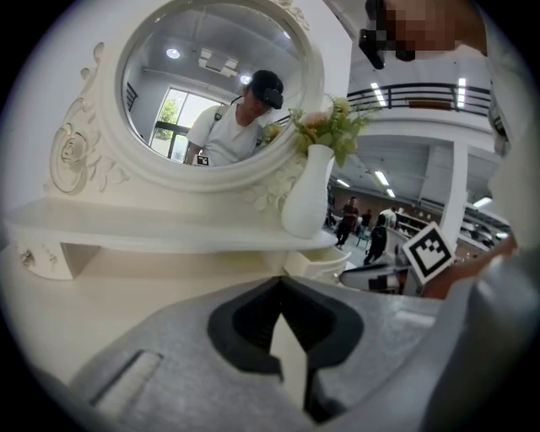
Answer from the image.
### Find out if the point at (247, 276) is farther than 65 cm from the camera
nope

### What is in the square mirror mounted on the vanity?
The mirror is rounded, not square, and it reflects a person in a cap.

### dist the point at (303, 191) to the drawer at (321, 264) (cm)? Just the number.
16.8

### Is the point at (169, 180) nearer the camera than the drawer at (321, 264) is?
yep

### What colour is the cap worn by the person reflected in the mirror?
Black

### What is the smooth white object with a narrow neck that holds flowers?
A vase

